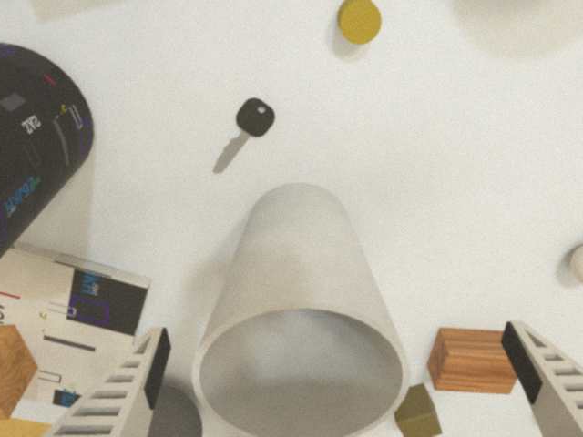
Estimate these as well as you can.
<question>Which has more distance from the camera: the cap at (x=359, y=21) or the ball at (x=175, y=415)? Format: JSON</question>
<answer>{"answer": "ball"}</answer>
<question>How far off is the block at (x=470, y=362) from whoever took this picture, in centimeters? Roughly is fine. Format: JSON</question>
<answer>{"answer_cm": 31}</answer>
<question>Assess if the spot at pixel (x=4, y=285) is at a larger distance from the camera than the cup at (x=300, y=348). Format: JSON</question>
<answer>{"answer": true}</answer>
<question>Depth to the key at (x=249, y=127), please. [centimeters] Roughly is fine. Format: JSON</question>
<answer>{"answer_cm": 24}</answer>
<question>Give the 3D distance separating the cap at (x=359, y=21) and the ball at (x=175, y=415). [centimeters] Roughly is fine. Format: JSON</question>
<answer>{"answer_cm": 27}</answer>
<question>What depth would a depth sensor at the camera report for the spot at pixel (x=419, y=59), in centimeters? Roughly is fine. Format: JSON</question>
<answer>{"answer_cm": 23}</answer>
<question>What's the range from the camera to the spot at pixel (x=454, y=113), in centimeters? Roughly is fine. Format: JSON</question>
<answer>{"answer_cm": 24}</answer>
